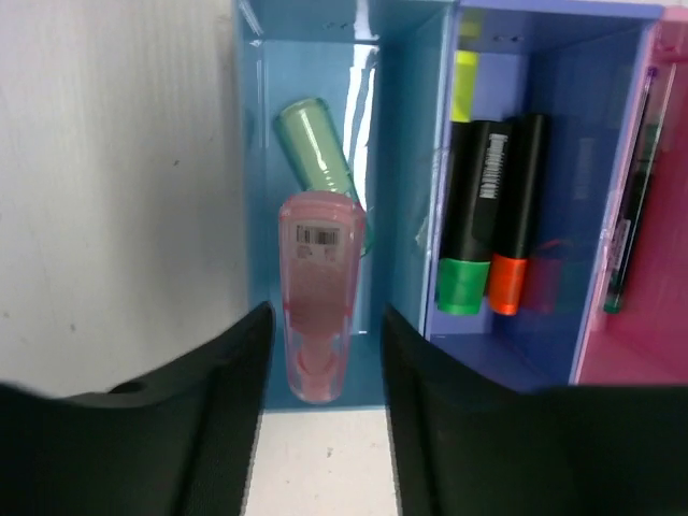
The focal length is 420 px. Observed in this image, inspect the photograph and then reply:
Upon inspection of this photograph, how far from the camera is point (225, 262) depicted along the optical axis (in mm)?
237

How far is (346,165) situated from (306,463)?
0.663ft

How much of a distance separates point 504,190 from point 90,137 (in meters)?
0.214

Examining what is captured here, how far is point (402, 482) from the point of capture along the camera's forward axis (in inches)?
3.69

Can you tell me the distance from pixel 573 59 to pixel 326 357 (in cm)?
17.2

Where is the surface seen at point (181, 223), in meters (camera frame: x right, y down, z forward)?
(-0.089, -0.022, 0.228)

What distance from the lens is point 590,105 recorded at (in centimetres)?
17.9

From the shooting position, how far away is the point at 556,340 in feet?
0.668

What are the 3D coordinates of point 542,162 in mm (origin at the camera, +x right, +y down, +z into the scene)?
(99, -51, 210)

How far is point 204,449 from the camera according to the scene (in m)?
0.076

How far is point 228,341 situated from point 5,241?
0.195m

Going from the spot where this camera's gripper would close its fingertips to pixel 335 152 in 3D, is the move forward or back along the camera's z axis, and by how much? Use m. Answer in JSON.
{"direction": "forward", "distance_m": 0.061}

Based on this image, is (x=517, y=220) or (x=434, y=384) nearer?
(x=434, y=384)

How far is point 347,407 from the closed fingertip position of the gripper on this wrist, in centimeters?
6.1

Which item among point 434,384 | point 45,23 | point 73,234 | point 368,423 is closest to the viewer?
point 434,384

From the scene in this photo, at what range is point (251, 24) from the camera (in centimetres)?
16.6

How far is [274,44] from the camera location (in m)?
0.202

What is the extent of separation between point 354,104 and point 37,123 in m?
0.158

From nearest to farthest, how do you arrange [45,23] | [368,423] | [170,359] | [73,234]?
[45,23] < [73,234] < [170,359] < [368,423]

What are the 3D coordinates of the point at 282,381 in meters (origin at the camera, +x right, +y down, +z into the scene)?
(-0.030, 0.056, 0.203)

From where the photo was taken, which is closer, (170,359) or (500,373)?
(500,373)

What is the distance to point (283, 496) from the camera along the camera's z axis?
0.294 metres

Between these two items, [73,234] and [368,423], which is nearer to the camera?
[73,234]

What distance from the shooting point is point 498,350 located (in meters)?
0.240

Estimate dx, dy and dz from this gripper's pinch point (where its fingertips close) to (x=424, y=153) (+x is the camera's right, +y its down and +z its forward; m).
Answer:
(0.038, -0.061, 0.019)

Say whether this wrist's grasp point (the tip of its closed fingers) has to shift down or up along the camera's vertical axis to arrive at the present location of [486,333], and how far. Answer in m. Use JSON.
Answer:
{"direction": "down", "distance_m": 0.026}

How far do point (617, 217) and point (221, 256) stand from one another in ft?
0.746
